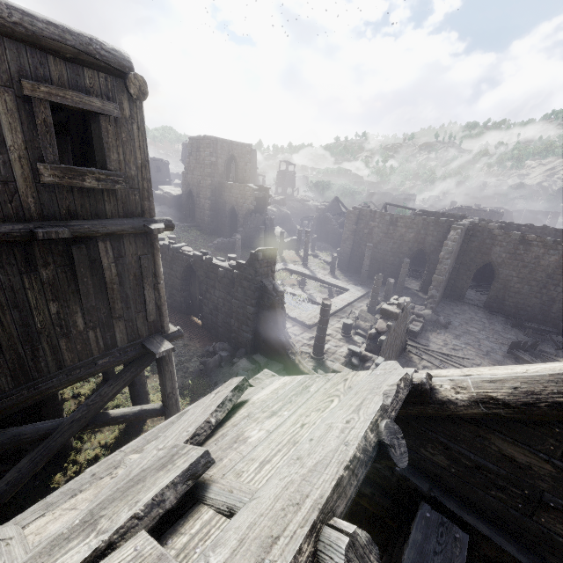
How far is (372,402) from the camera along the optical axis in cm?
211

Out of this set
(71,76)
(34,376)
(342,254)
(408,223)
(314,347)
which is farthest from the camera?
(342,254)

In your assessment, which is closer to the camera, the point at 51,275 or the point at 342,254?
the point at 51,275

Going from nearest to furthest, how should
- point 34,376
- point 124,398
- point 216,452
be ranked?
point 216,452 → point 34,376 → point 124,398

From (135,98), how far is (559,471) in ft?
24.7

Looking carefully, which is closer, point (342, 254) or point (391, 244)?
point (391, 244)

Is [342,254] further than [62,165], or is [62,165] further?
[342,254]

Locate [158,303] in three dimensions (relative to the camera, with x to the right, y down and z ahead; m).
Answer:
(-2.93, 0.51, 6.72)

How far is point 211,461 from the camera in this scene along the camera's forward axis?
188cm

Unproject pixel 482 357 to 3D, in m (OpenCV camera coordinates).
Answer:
(11.93, 4.52, 16.70)

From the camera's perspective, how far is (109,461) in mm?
2678

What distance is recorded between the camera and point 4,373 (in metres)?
4.69

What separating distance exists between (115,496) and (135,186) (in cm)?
545

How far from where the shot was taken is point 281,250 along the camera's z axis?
108 feet

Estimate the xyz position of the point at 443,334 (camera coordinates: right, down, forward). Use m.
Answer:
(10.98, 3.60, 19.05)

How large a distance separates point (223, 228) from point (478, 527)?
1301 inches

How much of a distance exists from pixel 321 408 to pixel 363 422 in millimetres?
691

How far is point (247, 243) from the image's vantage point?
3200 centimetres

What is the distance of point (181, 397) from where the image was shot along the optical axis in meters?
10.8

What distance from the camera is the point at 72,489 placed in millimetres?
2402

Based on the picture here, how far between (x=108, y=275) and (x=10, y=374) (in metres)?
2.20

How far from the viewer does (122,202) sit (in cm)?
555

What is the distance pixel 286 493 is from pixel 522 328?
1059 inches
